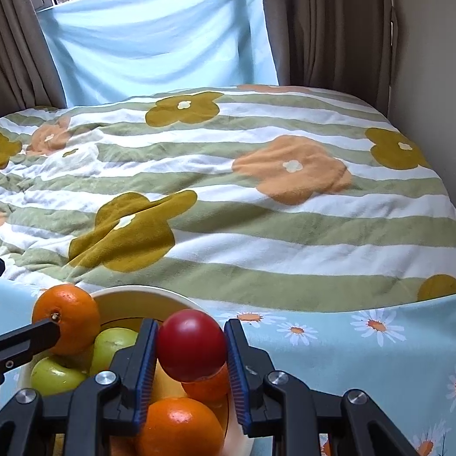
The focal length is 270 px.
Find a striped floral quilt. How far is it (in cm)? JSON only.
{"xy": [276, 197], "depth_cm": 52.3}
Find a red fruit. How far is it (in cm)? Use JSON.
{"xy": [191, 344], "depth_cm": 11.0}
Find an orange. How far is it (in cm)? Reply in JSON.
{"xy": [63, 303], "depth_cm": 18.1}
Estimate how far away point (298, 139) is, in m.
0.64
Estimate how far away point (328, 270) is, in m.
0.43
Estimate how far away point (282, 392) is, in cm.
7.3
